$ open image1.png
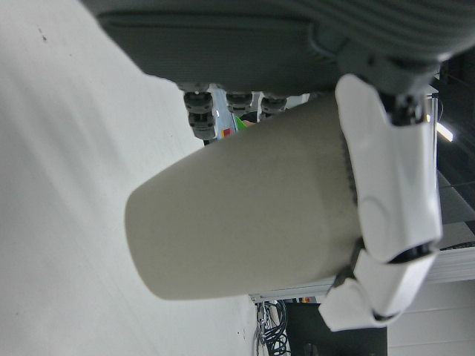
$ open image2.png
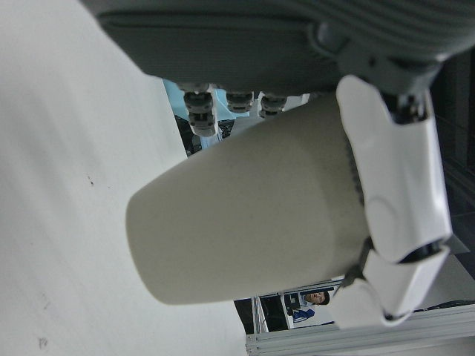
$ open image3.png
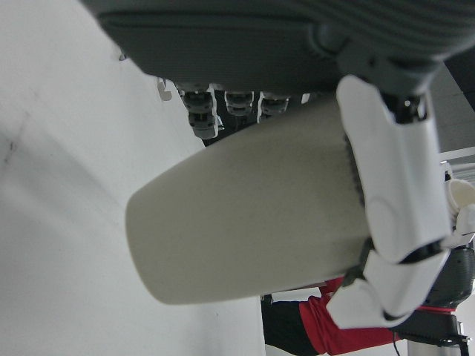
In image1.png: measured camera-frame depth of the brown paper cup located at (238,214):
11 centimeters.
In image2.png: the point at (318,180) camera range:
10 centimeters.
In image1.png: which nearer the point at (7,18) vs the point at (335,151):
The point at (335,151).
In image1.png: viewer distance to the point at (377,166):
8 centimeters.
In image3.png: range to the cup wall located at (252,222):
11 centimeters.
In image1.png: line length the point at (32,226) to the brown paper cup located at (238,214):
16 centimeters.
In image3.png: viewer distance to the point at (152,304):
40 centimeters.
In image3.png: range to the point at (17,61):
28 centimeters.
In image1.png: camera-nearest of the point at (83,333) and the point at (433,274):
The point at (83,333).
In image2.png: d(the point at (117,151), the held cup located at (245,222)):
30 centimeters.
